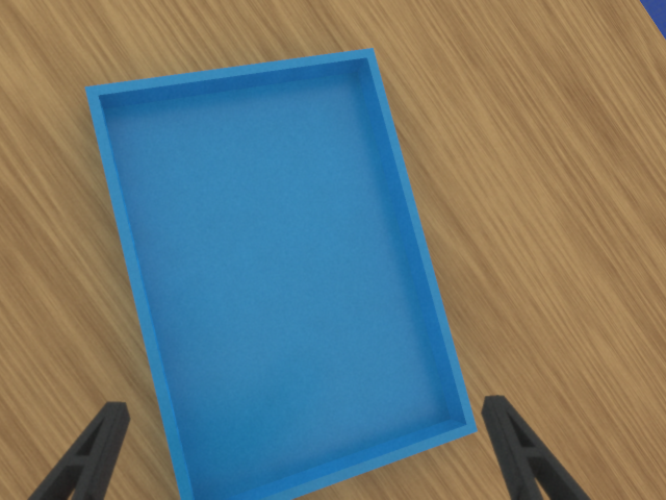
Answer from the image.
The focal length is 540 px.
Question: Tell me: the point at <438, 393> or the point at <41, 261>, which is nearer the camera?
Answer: The point at <41, 261> is closest.

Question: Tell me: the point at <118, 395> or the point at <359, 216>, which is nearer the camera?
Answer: The point at <118, 395> is closest.

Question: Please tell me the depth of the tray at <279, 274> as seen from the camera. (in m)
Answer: Close to 0.237 metres.

